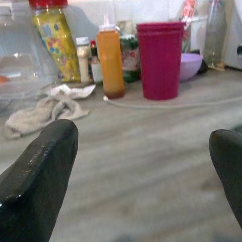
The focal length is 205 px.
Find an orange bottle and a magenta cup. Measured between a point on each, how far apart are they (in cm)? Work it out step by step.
Orange bottle: at (111, 63), depth ≈ 45.0 cm
Magenta cup: at (160, 60), depth ≈ 41.2 cm
Offset in the image plane ≈ 10.3 cm
Depth offset = 45.0 − 41.2 = 3.8 cm
Distance = √(offset in the image plane² + depth offset²) = √(10.3² + 3.8²) = 11.0 cm
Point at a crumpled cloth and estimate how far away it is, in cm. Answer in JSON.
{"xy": [43, 113], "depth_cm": 38.5}
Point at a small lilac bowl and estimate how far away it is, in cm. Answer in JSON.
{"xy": [190, 65], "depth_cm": 52.9}
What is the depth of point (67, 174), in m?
0.088
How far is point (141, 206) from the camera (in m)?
0.201
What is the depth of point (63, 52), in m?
0.588
